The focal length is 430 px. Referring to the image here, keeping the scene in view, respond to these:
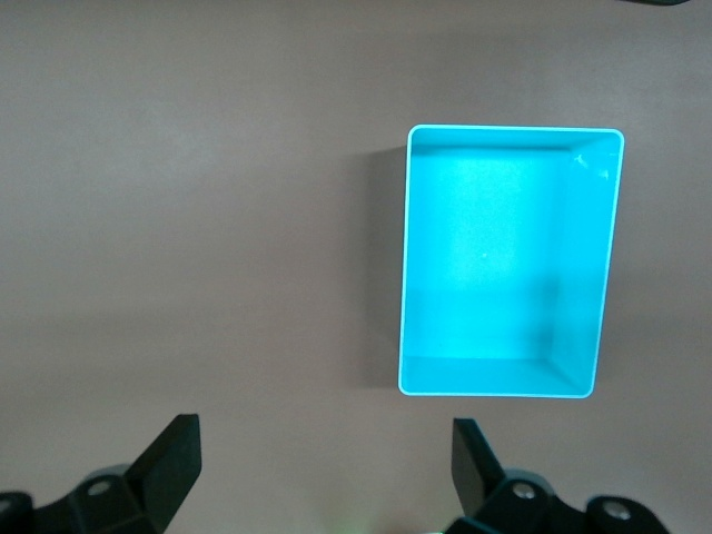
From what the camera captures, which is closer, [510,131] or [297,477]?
[510,131]

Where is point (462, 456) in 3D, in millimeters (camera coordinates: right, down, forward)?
(32, 58, 133)

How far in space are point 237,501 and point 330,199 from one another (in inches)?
19.31

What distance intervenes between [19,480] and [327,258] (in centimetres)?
60.0

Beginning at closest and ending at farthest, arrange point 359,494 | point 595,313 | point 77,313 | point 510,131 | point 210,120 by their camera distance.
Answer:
point 510,131, point 595,313, point 210,120, point 77,313, point 359,494

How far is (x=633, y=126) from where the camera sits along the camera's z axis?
0.565m

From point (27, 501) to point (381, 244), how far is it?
506mm

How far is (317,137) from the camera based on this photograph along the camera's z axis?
57.3 cm

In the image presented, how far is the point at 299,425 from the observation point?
0.646 meters

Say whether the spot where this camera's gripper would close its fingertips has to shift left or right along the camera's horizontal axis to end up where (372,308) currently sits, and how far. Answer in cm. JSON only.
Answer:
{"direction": "right", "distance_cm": 3.0}

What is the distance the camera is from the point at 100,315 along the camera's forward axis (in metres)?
0.620

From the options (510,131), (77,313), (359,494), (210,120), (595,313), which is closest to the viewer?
(510,131)

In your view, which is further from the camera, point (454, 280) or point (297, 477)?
point (297, 477)

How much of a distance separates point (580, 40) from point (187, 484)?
0.645 metres

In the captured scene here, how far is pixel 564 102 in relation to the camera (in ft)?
1.842

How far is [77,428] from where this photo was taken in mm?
652

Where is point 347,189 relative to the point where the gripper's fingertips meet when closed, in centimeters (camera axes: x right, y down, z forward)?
(-0.4, -16.7, 42.1)

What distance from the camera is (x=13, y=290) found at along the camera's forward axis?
2.018 ft

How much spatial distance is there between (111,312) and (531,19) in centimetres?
69.6

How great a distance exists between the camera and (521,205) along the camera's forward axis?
0.585 metres

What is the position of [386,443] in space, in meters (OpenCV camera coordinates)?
(0.042, 0.264, 0.649)

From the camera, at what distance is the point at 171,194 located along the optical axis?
589mm

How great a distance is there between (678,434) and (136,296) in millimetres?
826

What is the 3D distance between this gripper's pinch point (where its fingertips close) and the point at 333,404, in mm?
497

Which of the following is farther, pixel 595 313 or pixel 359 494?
pixel 359 494

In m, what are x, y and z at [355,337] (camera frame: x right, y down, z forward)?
(-0.005, 0.099, 0.621)

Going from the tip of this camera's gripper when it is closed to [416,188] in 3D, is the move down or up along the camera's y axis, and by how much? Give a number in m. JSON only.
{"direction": "up", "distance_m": 0.168}
